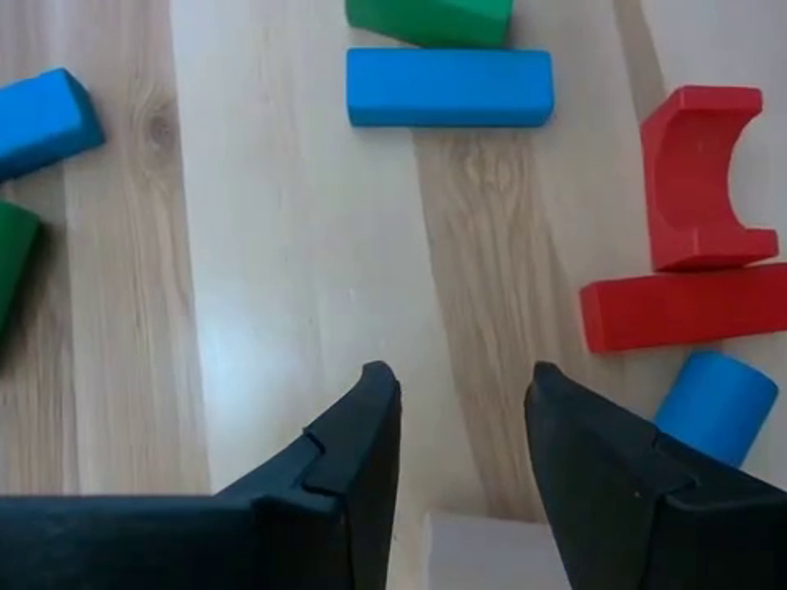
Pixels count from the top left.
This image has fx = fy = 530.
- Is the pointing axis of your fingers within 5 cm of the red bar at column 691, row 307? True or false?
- False.
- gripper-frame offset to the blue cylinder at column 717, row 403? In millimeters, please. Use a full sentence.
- In the end effector's own frame, reaching the blue cylinder at column 717, row 403 takes a move of 88 mm right, 34 mm down and 51 mm forward.
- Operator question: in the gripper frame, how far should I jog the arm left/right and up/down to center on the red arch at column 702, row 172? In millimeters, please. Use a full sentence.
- In gripper coordinates, pointing the fingers straight at the red arch at column 702, row 172 calls for a shift of 97 mm right and 33 mm up.
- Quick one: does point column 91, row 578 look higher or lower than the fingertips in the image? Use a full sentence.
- Point column 91, row 578 is lower in the image.
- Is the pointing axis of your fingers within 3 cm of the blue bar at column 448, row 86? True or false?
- False.
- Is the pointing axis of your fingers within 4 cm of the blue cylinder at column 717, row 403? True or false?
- False.
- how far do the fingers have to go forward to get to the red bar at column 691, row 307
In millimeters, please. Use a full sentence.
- Along the gripper's pointing direction, the red bar at column 691, row 307 lies ahead of the fingertips by 77 mm.
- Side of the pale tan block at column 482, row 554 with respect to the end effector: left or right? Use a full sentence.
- Measured against the claw, the pale tan block at column 482, row 554 lies right.
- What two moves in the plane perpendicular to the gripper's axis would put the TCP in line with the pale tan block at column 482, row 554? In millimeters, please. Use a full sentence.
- In gripper coordinates, pointing the fingers straight at the pale tan block at column 482, row 554 calls for a shift of 15 mm right and 93 mm down.
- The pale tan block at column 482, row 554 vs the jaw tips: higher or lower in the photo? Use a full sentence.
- In the photo, the pale tan block at column 482, row 554 appears lower than the jaw tips.
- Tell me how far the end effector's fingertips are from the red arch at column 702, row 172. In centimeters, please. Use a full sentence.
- Measured at the fingertips, my distance to the red arch at column 702, row 172 is 14.5 cm.
